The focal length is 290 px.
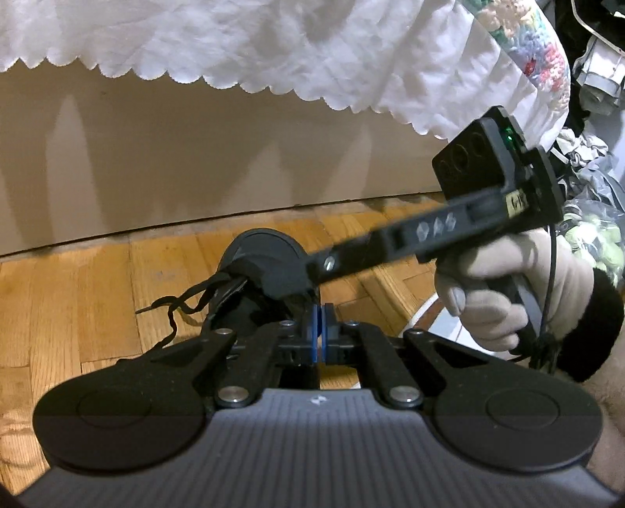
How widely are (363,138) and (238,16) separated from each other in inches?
10.51

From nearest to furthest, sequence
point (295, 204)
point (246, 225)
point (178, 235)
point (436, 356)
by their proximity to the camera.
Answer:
point (436, 356)
point (178, 235)
point (246, 225)
point (295, 204)

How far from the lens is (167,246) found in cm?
32.9

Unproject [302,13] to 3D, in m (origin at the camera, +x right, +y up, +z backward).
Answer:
(-0.013, 0.228, -0.227)

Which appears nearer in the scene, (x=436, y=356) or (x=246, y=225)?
(x=436, y=356)

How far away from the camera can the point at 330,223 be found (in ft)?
1.495

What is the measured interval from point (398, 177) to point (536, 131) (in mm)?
472

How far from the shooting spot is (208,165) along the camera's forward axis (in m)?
0.322

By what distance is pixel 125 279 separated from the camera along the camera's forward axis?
0.276 meters

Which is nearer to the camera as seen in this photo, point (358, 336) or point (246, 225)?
point (358, 336)

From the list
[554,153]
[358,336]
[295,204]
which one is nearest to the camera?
[358,336]

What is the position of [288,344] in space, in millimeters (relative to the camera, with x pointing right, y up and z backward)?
(-10, -37, -98)

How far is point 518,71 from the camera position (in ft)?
1.280

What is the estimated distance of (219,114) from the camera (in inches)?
11.21

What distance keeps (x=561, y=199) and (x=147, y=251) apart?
40.7cm

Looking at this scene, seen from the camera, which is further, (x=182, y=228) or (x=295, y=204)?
(x=295, y=204)

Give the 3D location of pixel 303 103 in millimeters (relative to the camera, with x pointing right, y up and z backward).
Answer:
(-15, 167, -326)

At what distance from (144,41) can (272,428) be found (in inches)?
10.53

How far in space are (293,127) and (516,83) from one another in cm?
46.5

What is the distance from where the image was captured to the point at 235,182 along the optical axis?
0.362 metres

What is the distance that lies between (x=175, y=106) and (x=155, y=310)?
213 millimetres

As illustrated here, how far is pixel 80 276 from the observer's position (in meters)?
0.253

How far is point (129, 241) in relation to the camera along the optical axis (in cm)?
31.3
